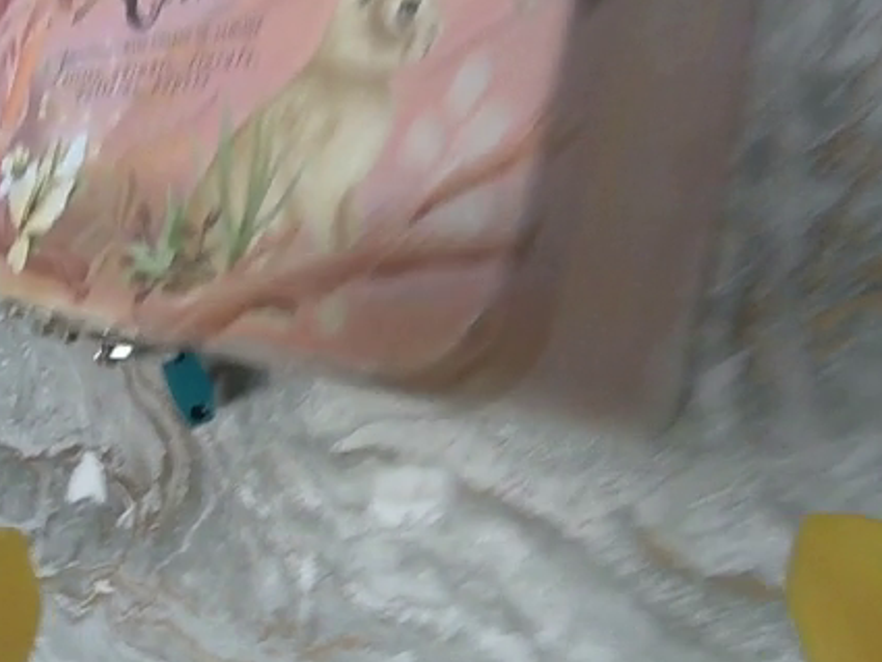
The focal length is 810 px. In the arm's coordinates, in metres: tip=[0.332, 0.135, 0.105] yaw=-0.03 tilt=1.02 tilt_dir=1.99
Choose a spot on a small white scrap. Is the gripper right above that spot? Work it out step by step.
Small white scrap: at (86, 478)
Going straight down, the gripper lands at: (667, 578)
Error right in the picture ≈ -0.194 m
Error up in the picture ≈ 0.036 m
Picture right, in the arm's axes = (cos(yaw), sin(yaw)) = (cos(-0.03), sin(-0.03)) = (1.000, -0.030)
Picture up, in the arm's axes = (-sin(yaw), cos(yaw)) = (0.030, 1.000)
Move = error right * picture right + error up * picture up = -0.194 * (1.000, -0.030) + 0.036 * (0.030, 1.000) = (-0.193, 0.042) m
New position = tip + move = (0.332, 0.135) + (-0.193, 0.042) = (0.139, 0.177) m
Length of the move = sqrt((-0.193)^2 + 0.042^2) = 0.198 m
Lined up (within 0.02 m)? 0.198 >= 0.02, so no
